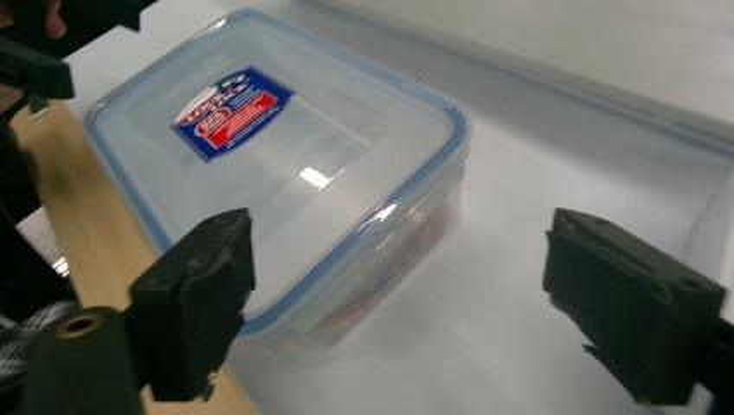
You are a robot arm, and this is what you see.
pixel (340, 76) further from lens than pixel (94, 118)
True or false?
false
How far is pixel (655, 206) from me, looking through this camera? (Unit: cm) Leave out the unit.
17.9
What is the depth value of pixel (355, 18)? (Unit: cm) Leave out the unit.
32.4
depth of pixel (591, 194)
(Unit: cm) Leave out the unit.
19.0
depth check: pixel (296, 135) vs pixel (243, 76), which is farther
pixel (243, 76)
dist pixel (243, 76) to pixel (94, 118)? (Unit: cm) Leave out the unit.
9.1
How far would I have to move to get from pixel (296, 135) to pixel (340, 76) in a straight line? (Unit: cm) Leave out the unit.
3.8
